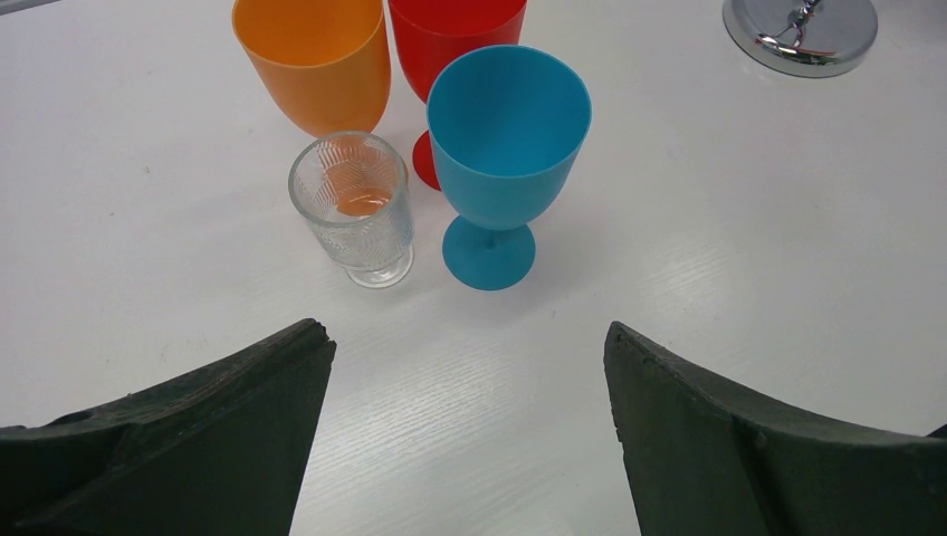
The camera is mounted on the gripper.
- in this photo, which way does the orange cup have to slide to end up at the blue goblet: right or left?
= right
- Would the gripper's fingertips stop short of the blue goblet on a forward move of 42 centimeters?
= No
